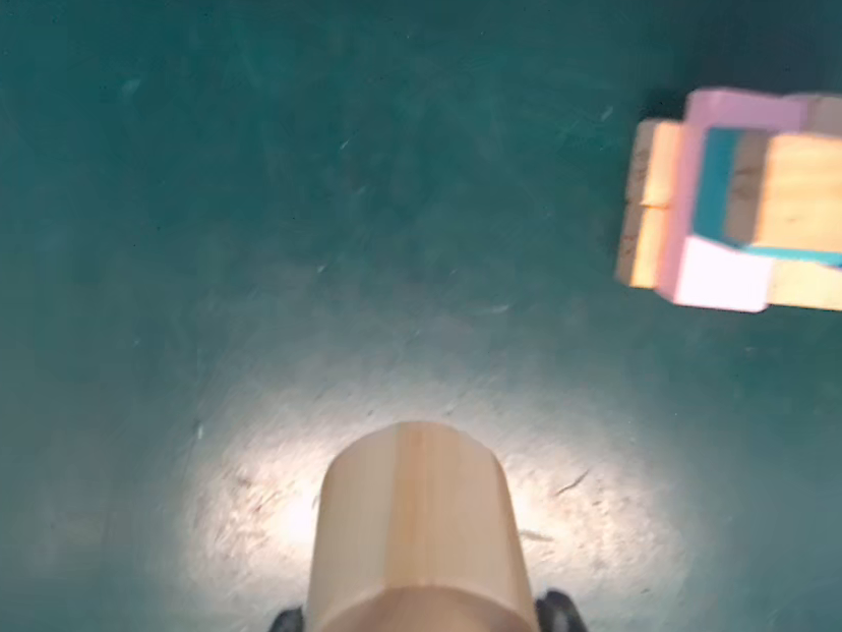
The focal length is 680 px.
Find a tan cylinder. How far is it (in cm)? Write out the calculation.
Pixel: (421, 629)
Edge pixels: (309, 593), (531, 593)
Apparent size = 531 − 309 = 222 px
Physical size ≈ 2.8 cm
Depth = focal length × physical size / apparent size = 680 × 2.8 / 222 = 8.6 cm
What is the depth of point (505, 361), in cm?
23.8
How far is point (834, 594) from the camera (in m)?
0.268
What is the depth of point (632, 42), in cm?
22.3
